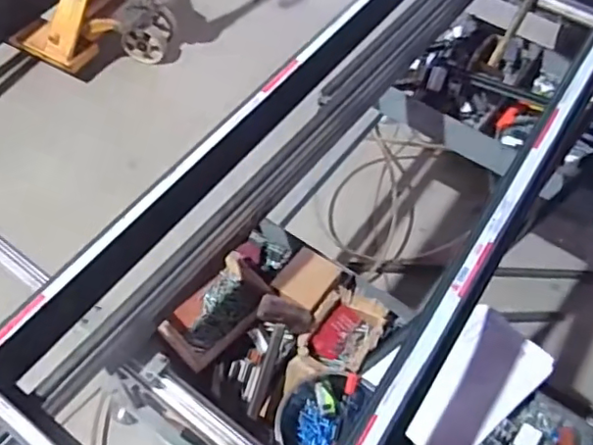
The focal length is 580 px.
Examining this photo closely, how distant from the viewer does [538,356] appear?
1186mm

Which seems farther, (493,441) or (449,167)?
(449,167)

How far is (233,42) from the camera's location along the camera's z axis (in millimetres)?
2774

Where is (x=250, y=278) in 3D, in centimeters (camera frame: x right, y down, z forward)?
(-10.2, 12.3, 125.4)

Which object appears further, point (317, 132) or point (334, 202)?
point (334, 202)

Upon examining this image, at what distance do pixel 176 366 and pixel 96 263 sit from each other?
1.223ft

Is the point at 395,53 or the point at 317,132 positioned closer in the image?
the point at 317,132

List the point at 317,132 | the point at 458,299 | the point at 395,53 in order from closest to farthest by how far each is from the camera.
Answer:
the point at 458,299, the point at 317,132, the point at 395,53

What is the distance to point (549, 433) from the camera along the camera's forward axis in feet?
3.72

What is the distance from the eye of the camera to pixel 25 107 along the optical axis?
2331 millimetres

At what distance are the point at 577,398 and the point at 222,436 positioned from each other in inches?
55.08

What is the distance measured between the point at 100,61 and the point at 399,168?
1.38 m

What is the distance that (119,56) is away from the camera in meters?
2.60

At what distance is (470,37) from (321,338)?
3.606ft

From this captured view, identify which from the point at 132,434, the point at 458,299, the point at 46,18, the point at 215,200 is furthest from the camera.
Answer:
the point at 46,18

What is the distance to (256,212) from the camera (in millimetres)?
1098

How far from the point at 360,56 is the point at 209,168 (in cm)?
46.6

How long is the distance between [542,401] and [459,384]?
181 mm

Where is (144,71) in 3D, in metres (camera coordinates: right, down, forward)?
(-0.682, -0.674, 2.586)

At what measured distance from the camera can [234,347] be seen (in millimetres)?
1196

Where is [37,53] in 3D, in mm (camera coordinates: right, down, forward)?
(-1141, -741, 2527)

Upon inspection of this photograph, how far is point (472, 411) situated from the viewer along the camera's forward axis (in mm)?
1138

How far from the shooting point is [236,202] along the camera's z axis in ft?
3.40
